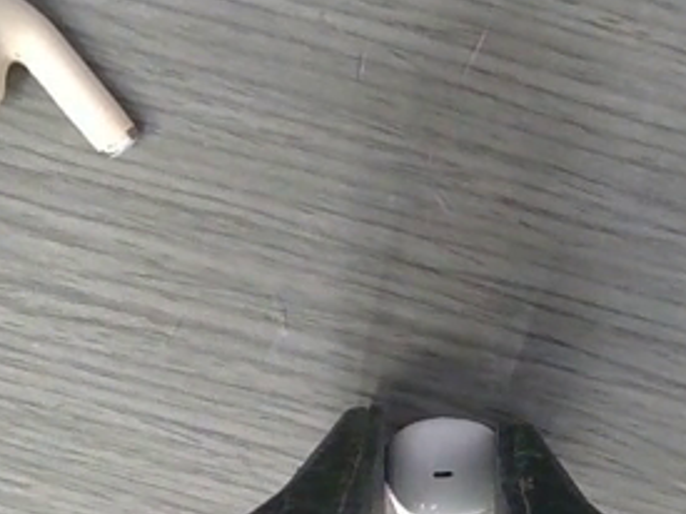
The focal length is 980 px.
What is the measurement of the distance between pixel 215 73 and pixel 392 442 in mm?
59

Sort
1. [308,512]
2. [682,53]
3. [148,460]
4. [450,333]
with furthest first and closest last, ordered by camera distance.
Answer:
1. [148,460]
2. [450,333]
3. [682,53]
4. [308,512]

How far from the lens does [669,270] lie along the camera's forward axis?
0.432 ft

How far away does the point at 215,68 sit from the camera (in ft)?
0.45

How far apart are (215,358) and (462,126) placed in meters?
0.05

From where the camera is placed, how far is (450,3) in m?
0.13

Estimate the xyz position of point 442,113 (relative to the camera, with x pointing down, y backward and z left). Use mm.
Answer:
(-19, -131, -14)

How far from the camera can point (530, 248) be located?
0.14 meters

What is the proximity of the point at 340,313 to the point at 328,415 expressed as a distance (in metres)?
0.02

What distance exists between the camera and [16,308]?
157 millimetres

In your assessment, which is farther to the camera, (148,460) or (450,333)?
(148,460)

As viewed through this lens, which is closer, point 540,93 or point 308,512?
point 308,512

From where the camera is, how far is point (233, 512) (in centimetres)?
16.3

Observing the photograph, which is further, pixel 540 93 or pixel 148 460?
pixel 148 460

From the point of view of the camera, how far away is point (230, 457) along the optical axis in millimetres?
159

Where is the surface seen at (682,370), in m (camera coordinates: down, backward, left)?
(0.016, -0.136, -0.049)

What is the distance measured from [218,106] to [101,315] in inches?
1.54

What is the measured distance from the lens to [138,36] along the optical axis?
0.14 metres

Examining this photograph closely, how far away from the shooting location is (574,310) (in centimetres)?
13.7

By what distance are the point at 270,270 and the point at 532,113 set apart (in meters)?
0.04

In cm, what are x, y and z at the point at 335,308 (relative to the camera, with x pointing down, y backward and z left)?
(0.8, -14.5, 0.1)

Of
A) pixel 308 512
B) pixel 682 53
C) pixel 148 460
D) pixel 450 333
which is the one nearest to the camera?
pixel 308 512
